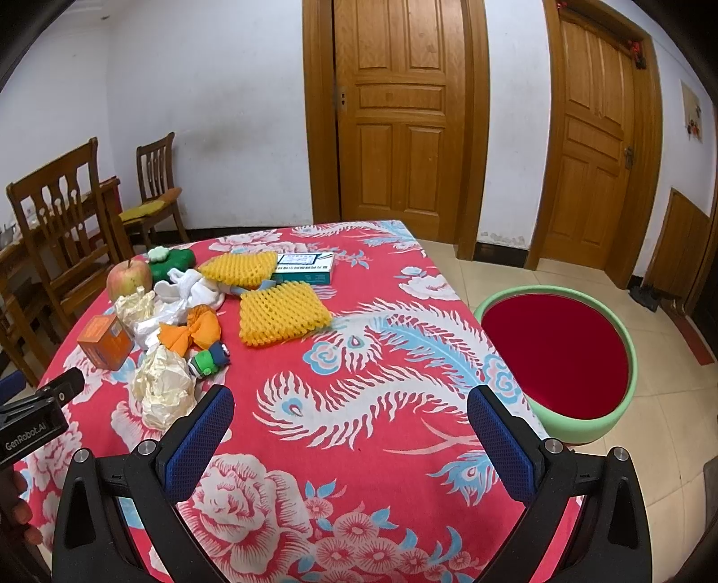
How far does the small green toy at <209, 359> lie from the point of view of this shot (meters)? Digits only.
0.211
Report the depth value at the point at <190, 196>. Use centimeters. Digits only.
169.3
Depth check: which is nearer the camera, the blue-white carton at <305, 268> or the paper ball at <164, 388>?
paper ball
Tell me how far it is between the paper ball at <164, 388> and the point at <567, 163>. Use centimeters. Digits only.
203.6
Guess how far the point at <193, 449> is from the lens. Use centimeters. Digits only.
7.0
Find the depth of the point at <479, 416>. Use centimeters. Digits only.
9.3
